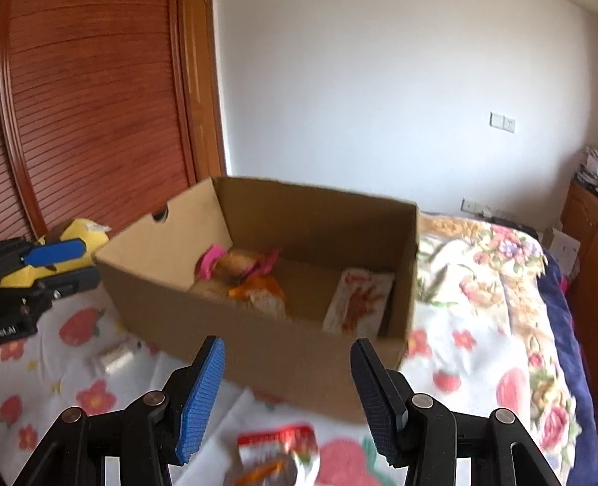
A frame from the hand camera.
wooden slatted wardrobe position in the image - [71, 93]
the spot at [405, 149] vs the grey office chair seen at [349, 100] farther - No grey office chair visible
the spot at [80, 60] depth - 56.4 centimeters
